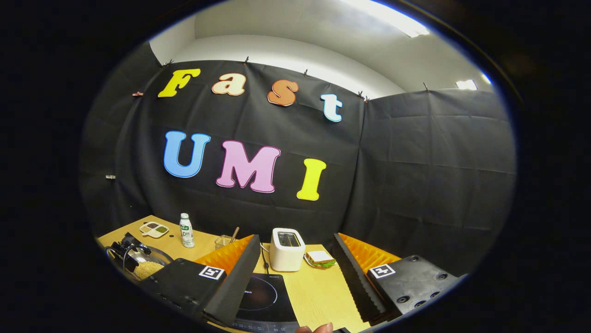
Question: which one is more distant the surface at (331, 218) or the sandwich seen at (320, 259)
Reply in plain English.
Answer: Between the surface at (331, 218) and the sandwich seen at (320, 259), the one lying at greater depth is the surface at (331, 218).

Question: Camera-to-surface at (307, 107) range? Reply in plain English.
Answer: Along the camera's viewing axis, the surface at (307, 107) is 1049 millimetres out.

Question: How far from the camera would you say the surface at (351, 211) is? Reply in plain English.
Answer: The distance from the camera to the surface at (351, 211) is 1069 millimetres.

Question: Which is the closer of the two, the surface at (337, 114) or the surface at (265, 218)? Reply in plain English.
Answer: In the comparison between the surface at (337, 114) and the surface at (265, 218), the closer to the camera is the surface at (265, 218).

Question: I want to know how far the surface at (306, 140) is from the camera. Reply in plain English.
Answer: From the viewpoint of this photo, the surface at (306, 140) is 1024 millimetres away.

Question: If you measured straight from the surface at (306, 140) to the sandwich seen at (320, 259) with a ruler, what would you get? Reply in plain English.
Answer: The distance of the surface at (306, 140) from the sandwich seen at (320, 259) is about 838 millimetres.

